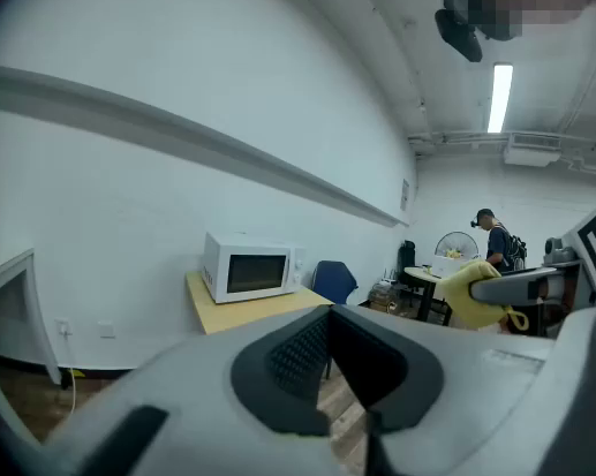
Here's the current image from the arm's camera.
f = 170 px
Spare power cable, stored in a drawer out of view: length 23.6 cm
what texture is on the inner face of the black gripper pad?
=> It has a raised grid of small bumps.
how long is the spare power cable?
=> The spare power cable is 23.6 cm long.
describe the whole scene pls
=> A wide-angle view of a white-walled room, with a grey and black gripper filling the foreground. A white microwave sits on a light wood-coloured table next to a blue chair. Further back on the right, a person in dark clothes and a cap stands near a table and a large fan.
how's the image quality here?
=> Wide-angle distortion, slightly soft, cool tint
I'm trying to figure out if the point located at (469, 289) or the point at (390, 249) is closer to the camera. Which?
=> point located at (469, 289)
